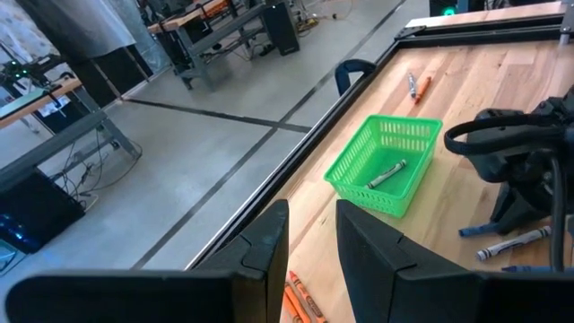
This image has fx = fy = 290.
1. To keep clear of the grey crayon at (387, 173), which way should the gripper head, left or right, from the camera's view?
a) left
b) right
a
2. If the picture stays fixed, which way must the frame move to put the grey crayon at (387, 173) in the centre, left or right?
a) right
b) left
a
